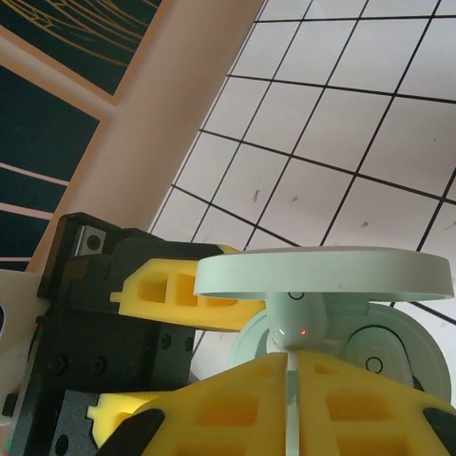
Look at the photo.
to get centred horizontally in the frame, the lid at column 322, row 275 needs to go left.
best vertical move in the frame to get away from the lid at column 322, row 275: down
